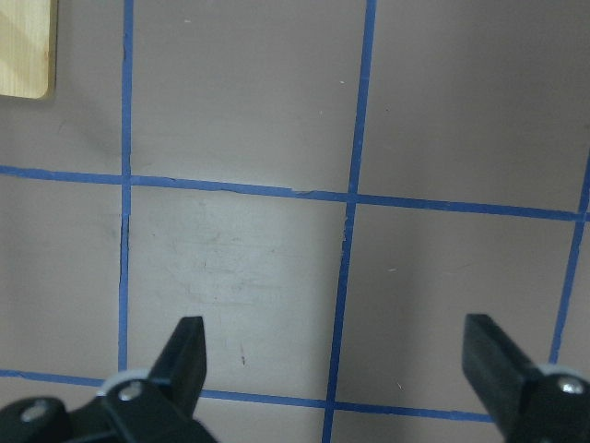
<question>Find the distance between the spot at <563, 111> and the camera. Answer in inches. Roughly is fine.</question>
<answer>17</answer>
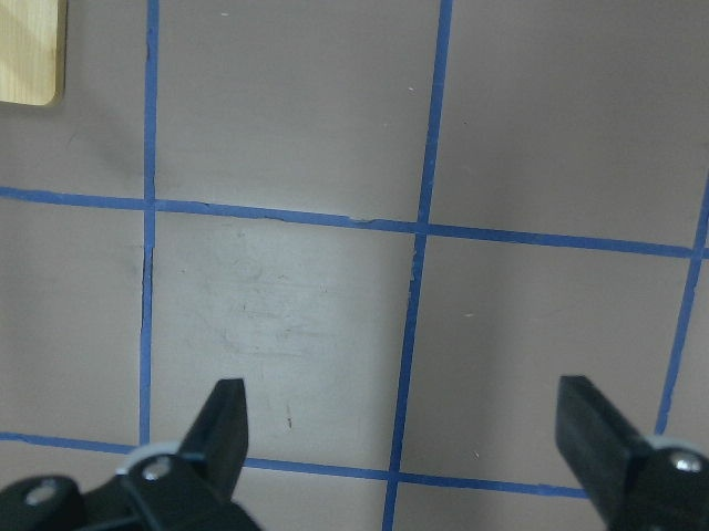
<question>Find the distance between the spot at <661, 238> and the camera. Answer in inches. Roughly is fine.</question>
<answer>18</answer>
